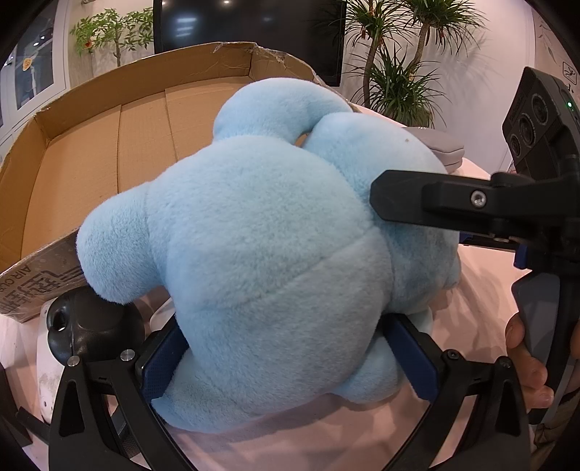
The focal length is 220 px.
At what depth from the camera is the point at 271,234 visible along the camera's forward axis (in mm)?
67

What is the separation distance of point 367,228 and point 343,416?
10.2 centimetres

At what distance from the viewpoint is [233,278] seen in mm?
61

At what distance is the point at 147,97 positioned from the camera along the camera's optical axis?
260mm

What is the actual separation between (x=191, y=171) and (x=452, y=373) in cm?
11.3

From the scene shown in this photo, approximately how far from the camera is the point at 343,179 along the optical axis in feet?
0.269

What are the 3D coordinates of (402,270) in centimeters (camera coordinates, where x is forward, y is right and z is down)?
(8.0, 4.4, 1.2)

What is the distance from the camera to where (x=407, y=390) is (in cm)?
10.0

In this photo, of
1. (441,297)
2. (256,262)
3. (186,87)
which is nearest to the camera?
(256,262)

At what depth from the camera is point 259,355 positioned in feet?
0.215

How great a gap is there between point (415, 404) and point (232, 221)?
0.472ft

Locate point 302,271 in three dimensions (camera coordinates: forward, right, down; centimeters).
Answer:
(6.5, 0.4, 0.9)

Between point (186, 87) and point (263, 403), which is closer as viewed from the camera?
point (263, 403)

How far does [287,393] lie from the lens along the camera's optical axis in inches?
2.64

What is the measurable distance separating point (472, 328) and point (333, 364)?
0.143 m

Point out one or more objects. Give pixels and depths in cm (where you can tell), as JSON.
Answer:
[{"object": "plush toy", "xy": [261, 232], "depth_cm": 6.6}, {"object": "open cardboard box", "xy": [109, 145]}]

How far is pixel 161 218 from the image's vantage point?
0.069m
